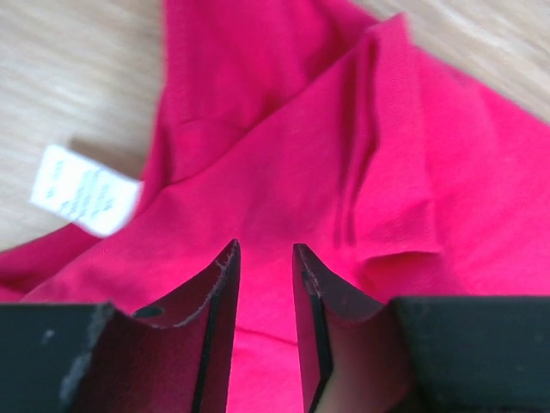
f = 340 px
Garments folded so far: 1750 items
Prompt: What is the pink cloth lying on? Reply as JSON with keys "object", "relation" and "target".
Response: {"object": "pink cloth", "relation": "on", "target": "light wood-look surface"}

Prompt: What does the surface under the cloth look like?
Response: Pale, wood-look surface

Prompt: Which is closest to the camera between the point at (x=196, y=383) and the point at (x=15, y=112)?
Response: Between the point at (x=15, y=112) and the point at (x=196, y=383), the nearer to the camera turns out to be the point at (x=196, y=383).

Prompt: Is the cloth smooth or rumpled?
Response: Rumpled, with folds

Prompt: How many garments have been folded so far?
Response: So far, 1750 items have been folded.

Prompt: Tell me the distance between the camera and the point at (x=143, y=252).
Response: The z-distance from the camera to the point at (x=143, y=252) is 14.2 cm.

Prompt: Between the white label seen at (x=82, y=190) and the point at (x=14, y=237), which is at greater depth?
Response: Between the white label seen at (x=82, y=190) and the point at (x=14, y=237), the one lying at greater depth is the point at (x=14, y=237).

